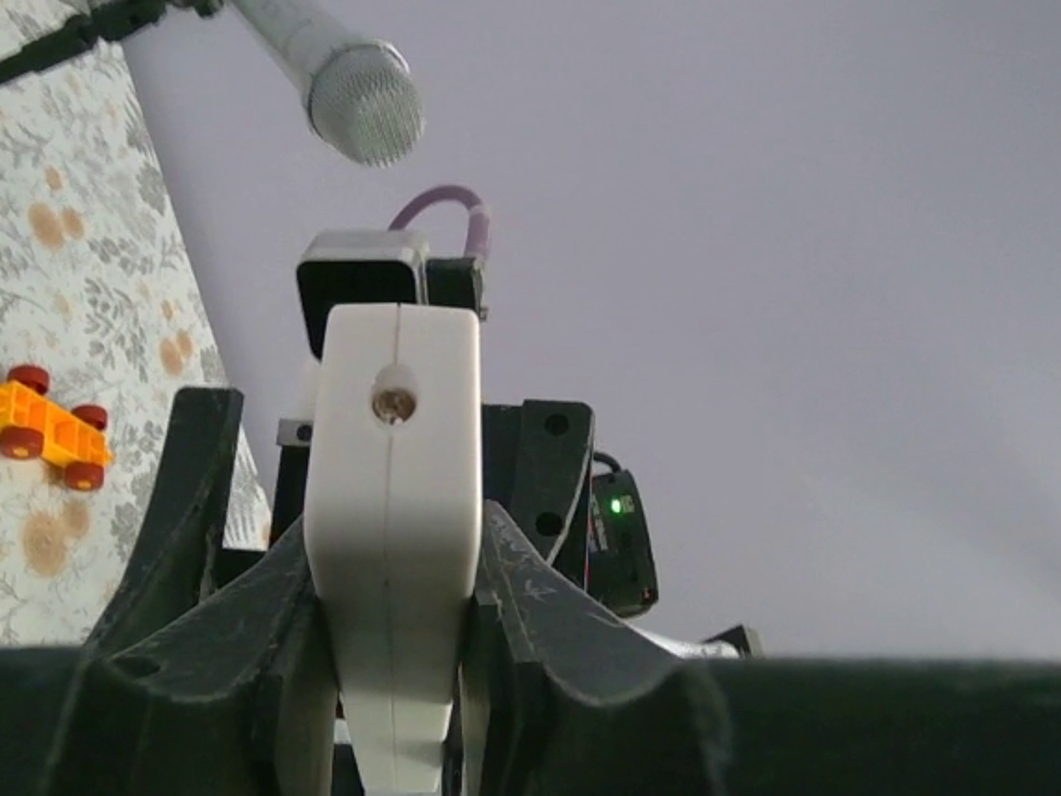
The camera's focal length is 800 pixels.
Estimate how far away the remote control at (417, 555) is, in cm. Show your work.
True size ~ 2.0 cm
Edge pixels: (307, 549), (478, 559)
Size in the image = sqrt((478 - 307)**2 + (559 - 549)**2) = 171 px
Distance from the camera = focal length * true size / size in the image = 800 * 2.0 / 171 = 9.4 cm
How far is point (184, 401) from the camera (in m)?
0.26
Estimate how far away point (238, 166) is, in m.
0.89
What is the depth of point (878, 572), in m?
0.84
